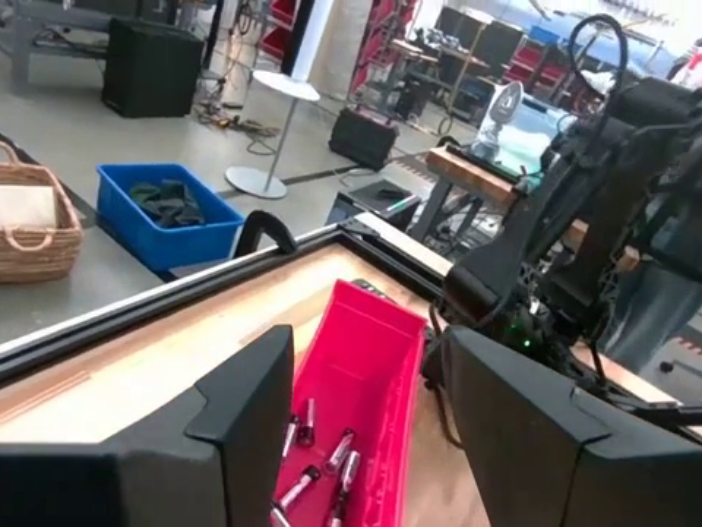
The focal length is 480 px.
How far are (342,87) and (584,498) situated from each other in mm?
4826

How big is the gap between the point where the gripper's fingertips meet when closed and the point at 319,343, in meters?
0.407

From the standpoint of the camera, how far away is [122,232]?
6.485 ft

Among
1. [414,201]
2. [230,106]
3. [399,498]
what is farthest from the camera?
[230,106]

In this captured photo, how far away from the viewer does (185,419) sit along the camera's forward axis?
6.2 centimetres

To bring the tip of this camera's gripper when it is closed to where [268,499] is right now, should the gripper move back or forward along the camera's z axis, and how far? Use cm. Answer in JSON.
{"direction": "back", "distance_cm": 2.7}

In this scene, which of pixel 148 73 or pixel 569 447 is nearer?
pixel 569 447

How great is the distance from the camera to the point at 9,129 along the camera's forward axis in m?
2.437

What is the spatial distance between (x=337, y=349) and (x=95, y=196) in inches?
84.17

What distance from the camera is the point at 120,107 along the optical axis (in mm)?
3126

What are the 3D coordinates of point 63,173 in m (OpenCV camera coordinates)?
(-1.427, -0.447, 2.285)

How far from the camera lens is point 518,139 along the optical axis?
1.793 metres

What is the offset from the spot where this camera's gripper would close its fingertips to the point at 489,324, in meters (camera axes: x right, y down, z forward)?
(0.128, 0.039, 0.356)

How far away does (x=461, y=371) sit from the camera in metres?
0.096

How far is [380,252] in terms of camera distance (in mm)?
791

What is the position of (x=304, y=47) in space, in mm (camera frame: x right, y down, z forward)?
(-265, -1232, 2699)

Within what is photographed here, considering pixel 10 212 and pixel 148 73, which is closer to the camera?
pixel 10 212

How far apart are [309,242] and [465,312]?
0.321m

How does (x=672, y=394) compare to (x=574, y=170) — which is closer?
(x=574, y=170)

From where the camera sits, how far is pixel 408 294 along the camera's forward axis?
73.8 centimetres

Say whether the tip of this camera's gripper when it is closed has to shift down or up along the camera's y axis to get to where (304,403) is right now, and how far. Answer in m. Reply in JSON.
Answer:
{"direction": "down", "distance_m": 0.118}

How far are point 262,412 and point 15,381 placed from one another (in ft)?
1.301

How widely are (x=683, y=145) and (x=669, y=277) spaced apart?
4.346 ft

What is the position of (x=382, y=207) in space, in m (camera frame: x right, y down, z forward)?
(0.129, -0.234, 1.985)

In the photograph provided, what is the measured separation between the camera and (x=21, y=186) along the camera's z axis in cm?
158.3

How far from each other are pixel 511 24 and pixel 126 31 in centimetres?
301.7

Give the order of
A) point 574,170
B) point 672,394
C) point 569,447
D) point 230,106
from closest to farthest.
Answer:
point 569,447 < point 574,170 < point 672,394 < point 230,106
